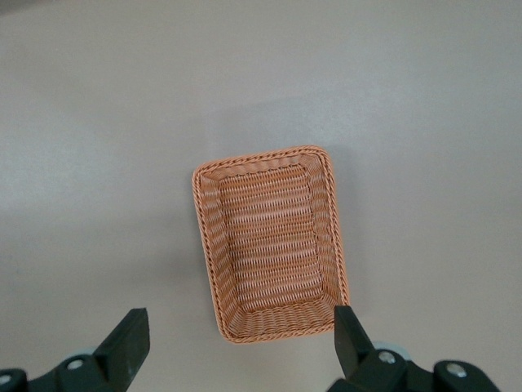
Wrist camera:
distance from fingertips to the basket at (267, 206) (centimetres)?
Answer: 44.4cm.
